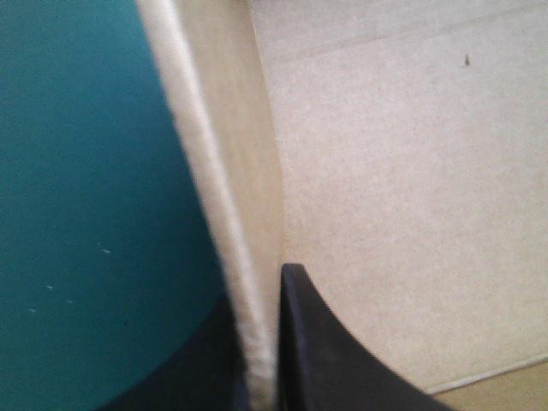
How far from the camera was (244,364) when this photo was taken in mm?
72

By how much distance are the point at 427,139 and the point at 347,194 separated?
0.040 metres

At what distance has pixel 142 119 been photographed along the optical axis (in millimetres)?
176

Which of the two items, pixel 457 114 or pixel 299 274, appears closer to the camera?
pixel 299 274

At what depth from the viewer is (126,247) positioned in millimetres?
185

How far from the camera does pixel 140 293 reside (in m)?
0.188

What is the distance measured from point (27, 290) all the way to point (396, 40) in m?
0.191

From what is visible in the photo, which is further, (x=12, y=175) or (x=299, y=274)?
(x=12, y=175)

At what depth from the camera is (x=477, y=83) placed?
176 mm

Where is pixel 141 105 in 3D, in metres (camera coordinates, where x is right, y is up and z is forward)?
(-0.053, 0.033, 0.175)

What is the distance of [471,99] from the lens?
0.175m

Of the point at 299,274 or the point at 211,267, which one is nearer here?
the point at 299,274

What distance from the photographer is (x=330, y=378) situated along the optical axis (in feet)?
0.219

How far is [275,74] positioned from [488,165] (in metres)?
0.098

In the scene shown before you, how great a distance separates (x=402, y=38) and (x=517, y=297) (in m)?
0.127

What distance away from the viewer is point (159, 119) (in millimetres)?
177

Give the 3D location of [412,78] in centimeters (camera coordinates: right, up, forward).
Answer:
(5.7, 4.3, 17.2)

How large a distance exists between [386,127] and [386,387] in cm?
12.7

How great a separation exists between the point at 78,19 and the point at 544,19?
0.612ft

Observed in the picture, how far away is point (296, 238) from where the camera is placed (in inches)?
7.35

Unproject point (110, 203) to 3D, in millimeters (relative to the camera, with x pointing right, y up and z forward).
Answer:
(-68, -8, 182)
